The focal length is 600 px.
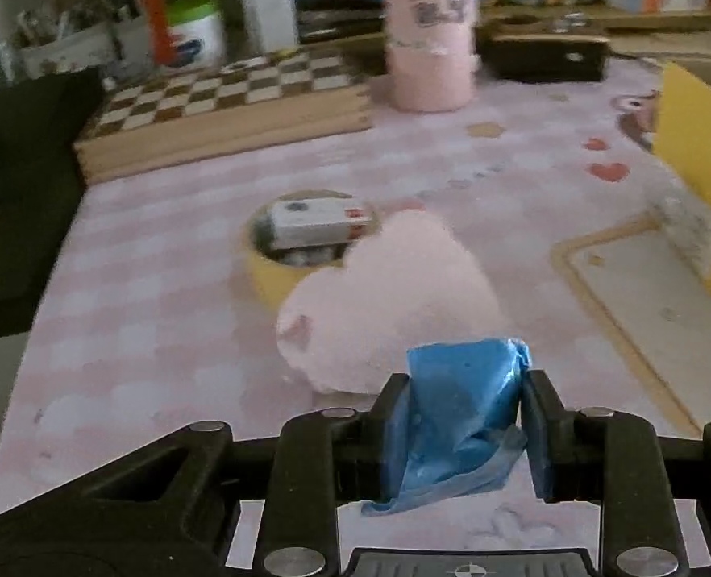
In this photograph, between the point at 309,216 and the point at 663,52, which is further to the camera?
the point at 663,52

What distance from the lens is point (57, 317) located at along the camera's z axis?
40.6 centimetres

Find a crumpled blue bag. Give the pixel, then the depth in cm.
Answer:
[463, 411], 13.7 cm

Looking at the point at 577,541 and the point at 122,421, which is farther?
the point at 122,421

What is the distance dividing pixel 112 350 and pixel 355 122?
0.317 metres

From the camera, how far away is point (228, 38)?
2.396 ft

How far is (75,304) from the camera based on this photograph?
0.415m

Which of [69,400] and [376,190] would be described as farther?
[376,190]

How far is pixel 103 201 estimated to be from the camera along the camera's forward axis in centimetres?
52.7

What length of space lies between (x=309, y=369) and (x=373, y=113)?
1.255 feet

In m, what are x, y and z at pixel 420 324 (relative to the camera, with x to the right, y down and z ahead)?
(0.030, 0.017, 0.276)

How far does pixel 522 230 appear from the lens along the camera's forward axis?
415 mm

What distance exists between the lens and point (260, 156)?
1.805ft

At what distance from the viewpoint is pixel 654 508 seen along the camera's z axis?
0.219ft

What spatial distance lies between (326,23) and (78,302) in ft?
1.494

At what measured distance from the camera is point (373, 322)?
0.279 metres

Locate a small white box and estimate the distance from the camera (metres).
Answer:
(318, 222), 0.353 metres

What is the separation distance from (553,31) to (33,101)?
23.74 inches

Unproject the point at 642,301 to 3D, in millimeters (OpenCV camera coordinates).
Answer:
(174, 10, 340)
